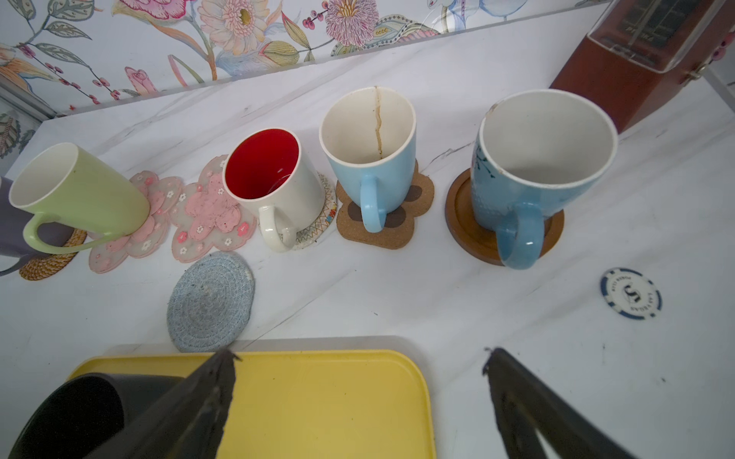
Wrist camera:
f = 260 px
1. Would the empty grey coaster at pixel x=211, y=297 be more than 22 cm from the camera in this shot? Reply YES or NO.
YES
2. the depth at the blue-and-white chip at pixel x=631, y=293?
Somewhere near 21.9 cm.
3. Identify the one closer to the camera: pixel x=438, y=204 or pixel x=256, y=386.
Pixel x=256, y=386.
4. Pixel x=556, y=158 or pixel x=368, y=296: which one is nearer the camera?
That's pixel x=556, y=158.
